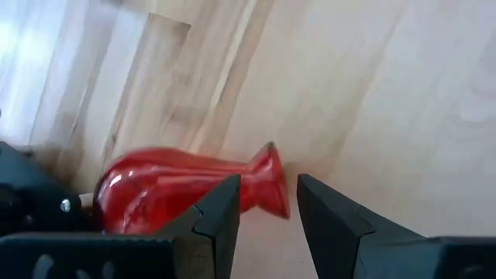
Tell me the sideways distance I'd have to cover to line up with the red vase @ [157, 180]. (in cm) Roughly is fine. 6cm to the left
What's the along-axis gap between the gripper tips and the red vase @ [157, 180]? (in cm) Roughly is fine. 3cm
